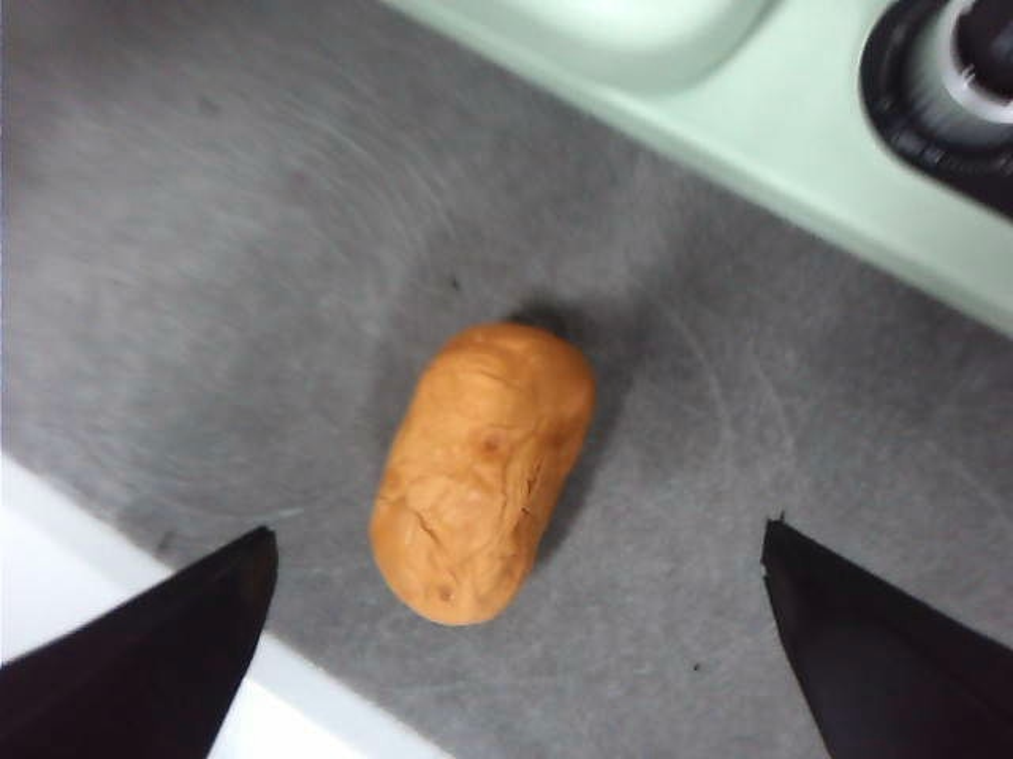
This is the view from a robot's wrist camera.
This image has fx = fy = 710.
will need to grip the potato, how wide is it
5.0 cm.
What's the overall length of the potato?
9.0 cm.
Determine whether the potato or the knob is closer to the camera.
The knob.
